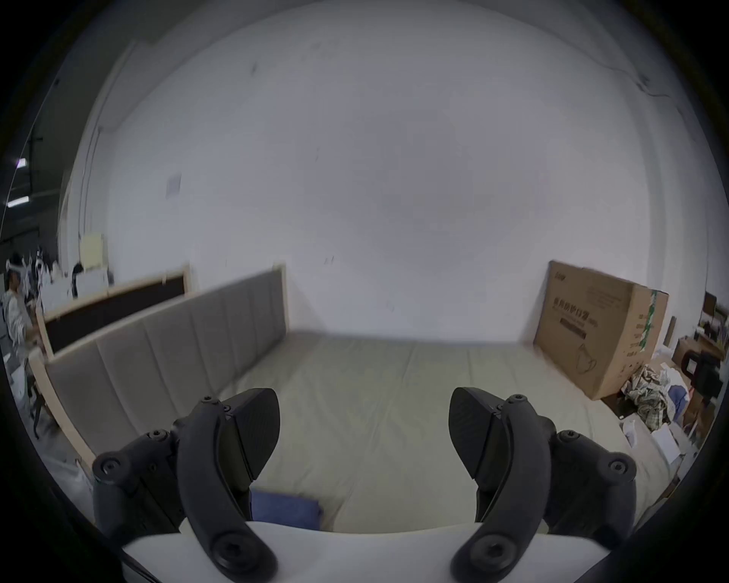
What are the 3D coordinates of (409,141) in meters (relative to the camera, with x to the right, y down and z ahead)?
(0.223, -0.764, 0.898)

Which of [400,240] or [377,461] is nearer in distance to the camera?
[377,461]

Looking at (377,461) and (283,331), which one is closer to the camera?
(377,461)

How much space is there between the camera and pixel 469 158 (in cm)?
87.0

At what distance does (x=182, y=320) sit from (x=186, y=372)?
161 mm

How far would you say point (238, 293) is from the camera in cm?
75.9

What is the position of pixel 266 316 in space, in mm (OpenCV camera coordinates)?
(-476, 116, 966)

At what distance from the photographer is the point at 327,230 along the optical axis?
1081mm

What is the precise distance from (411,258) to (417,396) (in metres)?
0.65

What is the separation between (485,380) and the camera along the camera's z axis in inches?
29.47

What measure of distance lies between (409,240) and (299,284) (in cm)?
64.3

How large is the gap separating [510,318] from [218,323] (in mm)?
1406

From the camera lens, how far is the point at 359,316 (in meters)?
1.17

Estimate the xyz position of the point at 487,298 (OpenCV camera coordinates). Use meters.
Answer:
(0.660, 0.036, 1.038)

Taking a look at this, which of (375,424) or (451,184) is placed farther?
(451,184)

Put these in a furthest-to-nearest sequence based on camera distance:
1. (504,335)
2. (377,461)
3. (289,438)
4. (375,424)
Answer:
(504,335), (375,424), (289,438), (377,461)

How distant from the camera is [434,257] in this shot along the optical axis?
40.66 inches

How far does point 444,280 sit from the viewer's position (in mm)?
1052

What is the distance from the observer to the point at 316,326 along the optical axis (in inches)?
48.21

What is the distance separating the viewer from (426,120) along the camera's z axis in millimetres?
848

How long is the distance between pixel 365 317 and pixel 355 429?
674 mm

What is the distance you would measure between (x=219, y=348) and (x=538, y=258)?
156.7 centimetres

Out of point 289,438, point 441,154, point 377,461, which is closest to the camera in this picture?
point 377,461
